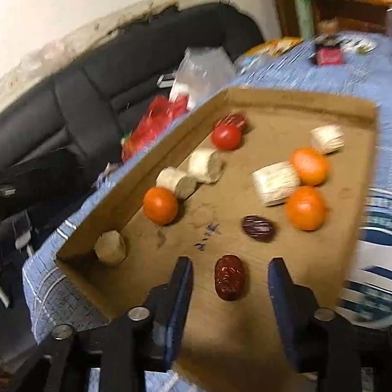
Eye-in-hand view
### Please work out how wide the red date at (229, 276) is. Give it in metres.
0.022 m

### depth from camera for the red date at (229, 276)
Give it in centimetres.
16.5 cm

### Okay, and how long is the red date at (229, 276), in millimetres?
32 mm

